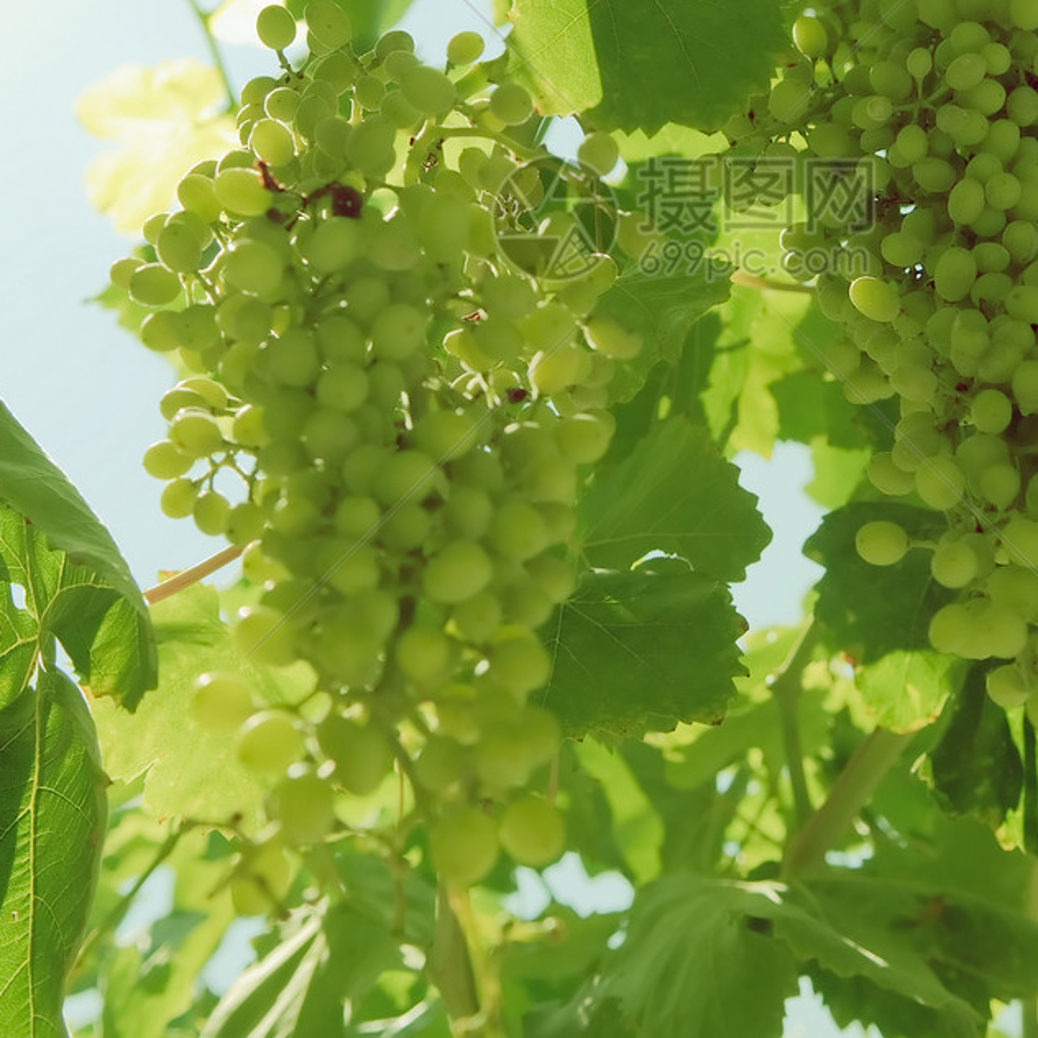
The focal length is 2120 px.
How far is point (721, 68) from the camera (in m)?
0.708
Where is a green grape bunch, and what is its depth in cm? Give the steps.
Pixel: (388, 429)
Endpoints: (330, 0), (452, 881)
Size in the image = √((452 - 330)² + (881 - 0)²) = 889 px
Actual size ≈ 24.0 cm
Distance from the camera = focal length · actual size / size in the image = 2120 · 24.0 / 889 = 57.2 cm
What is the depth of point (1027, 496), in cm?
64.2
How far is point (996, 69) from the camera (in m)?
0.678
